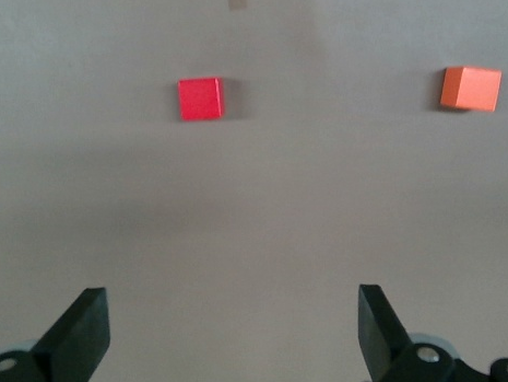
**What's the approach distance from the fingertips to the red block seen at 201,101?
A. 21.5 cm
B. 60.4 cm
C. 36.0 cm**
C

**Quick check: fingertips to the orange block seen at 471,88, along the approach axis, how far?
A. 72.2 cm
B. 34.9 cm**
B

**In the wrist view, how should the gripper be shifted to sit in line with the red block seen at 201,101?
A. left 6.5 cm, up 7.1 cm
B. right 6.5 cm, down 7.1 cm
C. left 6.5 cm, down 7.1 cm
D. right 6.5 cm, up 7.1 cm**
A

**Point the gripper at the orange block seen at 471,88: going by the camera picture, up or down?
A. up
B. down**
A

